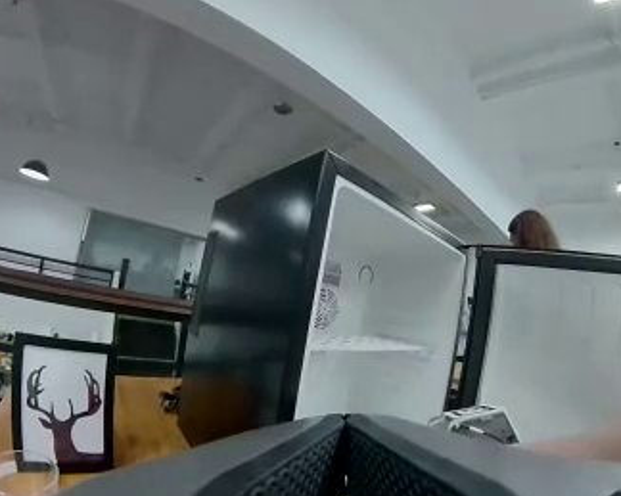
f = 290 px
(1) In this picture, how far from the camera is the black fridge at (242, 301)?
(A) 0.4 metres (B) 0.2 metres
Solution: A
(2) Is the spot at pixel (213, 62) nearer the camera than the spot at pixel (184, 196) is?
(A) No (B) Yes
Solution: B
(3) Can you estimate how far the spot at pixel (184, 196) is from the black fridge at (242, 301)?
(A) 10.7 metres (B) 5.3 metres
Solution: B
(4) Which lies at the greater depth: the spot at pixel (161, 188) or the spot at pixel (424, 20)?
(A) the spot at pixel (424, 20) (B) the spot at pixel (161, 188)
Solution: B
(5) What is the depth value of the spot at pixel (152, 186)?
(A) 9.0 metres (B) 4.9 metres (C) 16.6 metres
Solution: B
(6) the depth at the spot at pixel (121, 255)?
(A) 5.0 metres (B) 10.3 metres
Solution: A
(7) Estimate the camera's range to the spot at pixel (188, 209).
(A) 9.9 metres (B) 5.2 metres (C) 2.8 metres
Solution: B
